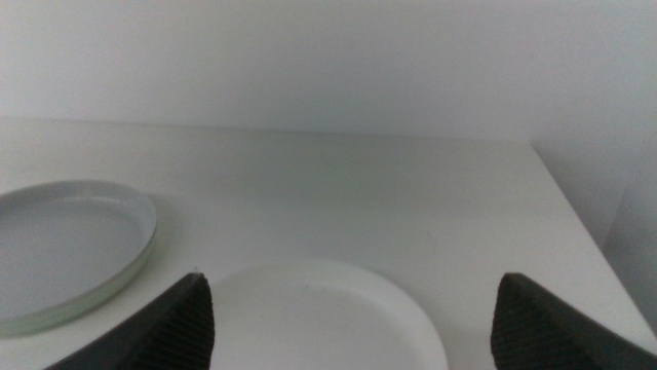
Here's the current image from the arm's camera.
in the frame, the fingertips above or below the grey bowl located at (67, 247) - below
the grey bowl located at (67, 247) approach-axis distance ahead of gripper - 256 millimeters
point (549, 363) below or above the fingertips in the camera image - below
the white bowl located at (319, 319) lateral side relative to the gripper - left
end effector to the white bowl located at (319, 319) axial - 182 millimeters
